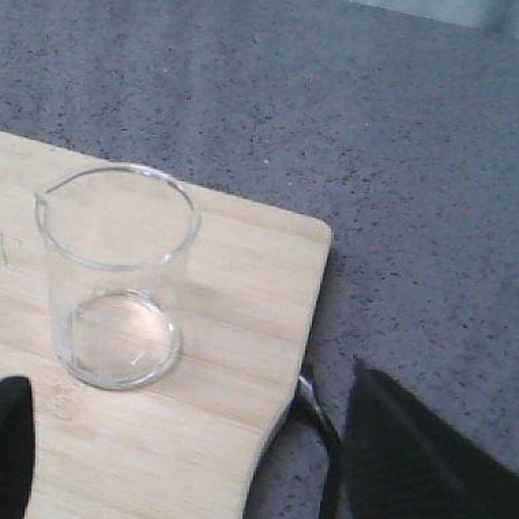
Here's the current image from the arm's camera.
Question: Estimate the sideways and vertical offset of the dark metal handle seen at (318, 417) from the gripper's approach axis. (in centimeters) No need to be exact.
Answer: right: 4 / down: 7

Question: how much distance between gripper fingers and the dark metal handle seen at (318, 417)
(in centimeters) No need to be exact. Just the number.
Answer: 13

